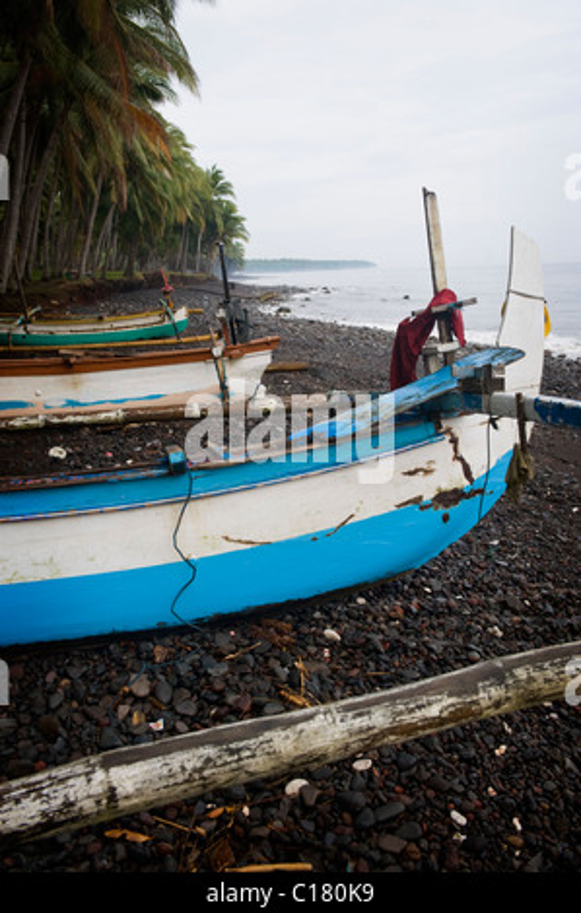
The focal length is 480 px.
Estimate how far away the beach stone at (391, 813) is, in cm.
269.1
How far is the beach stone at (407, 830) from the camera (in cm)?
260.2
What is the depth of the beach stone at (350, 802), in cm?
273.4
